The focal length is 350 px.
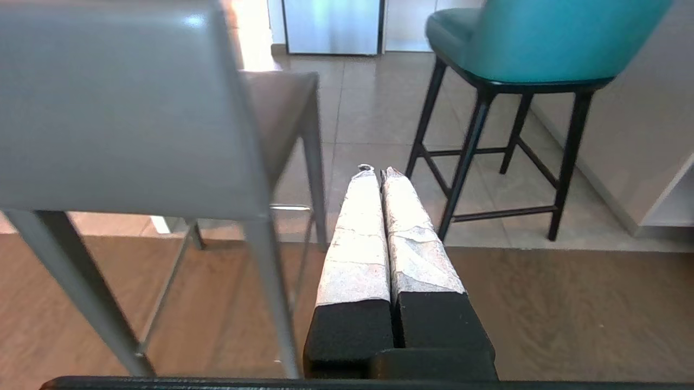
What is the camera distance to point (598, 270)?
1068mm

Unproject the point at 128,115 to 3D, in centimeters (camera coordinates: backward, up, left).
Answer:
(-36.5, 8.9, 23.0)

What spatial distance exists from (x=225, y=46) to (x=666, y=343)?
120.4cm

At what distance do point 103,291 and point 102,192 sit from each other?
0.971 ft

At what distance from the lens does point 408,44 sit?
248.6 centimetres

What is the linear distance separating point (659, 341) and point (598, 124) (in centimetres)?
74.1

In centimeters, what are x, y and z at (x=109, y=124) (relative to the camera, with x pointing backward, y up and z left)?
(-37.5, 8.1, 25.6)

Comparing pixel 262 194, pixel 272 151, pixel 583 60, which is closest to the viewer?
pixel 262 194

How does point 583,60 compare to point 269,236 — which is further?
point 583,60

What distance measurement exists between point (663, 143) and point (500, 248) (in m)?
0.54

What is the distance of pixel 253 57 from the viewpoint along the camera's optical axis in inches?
95.65

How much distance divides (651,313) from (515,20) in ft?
2.90

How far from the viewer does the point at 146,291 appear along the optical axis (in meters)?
1.00

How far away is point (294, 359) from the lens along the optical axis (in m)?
0.71

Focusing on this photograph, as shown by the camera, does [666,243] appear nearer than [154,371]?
No

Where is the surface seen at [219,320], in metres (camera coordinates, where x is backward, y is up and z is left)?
(-0.939, -0.326, 0.343)

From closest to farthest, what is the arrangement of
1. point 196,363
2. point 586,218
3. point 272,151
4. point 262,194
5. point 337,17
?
point 262,194 < point 272,151 < point 196,363 < point 586,218 < point 337,17

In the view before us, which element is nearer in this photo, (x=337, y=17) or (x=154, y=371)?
(x=154, y=371)

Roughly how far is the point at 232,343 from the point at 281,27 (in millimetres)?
2191

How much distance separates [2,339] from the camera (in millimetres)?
894

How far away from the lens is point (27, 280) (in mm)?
1023

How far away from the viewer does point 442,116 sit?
182.0cm

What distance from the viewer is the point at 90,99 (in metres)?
0.35
